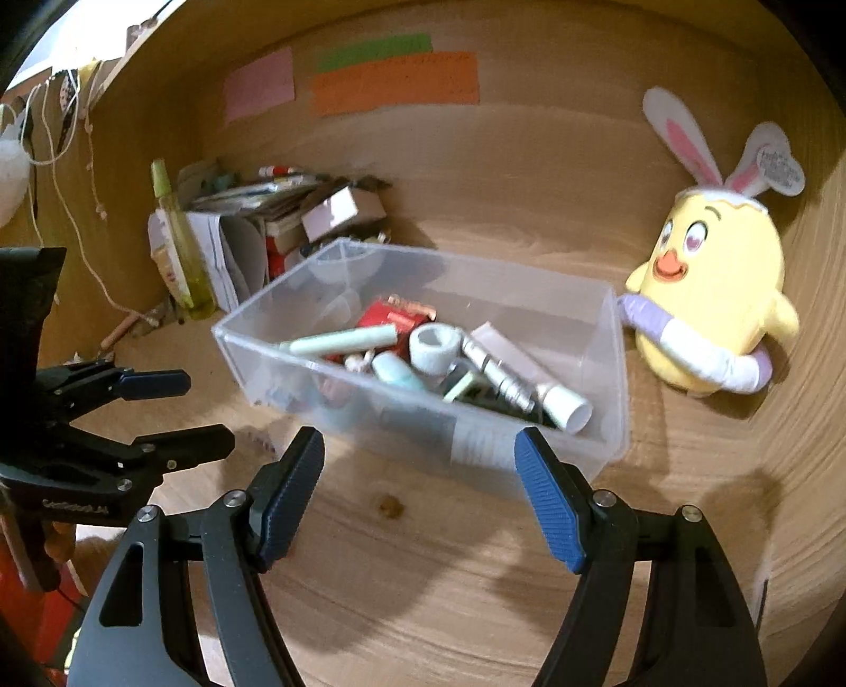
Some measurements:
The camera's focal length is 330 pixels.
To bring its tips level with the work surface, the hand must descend 74 millimeters.
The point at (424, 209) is 82 millimeters above the work surface.
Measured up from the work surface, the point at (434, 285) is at 44 millimeters.
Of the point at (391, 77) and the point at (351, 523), the point at (391, 77) is higher.
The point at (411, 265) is 61 millimeters above the work surface.
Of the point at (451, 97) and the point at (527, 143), the point at (527, 143) is lower.
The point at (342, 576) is 0 millimeters above the work surface.
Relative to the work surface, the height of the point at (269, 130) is 213 millimeters.
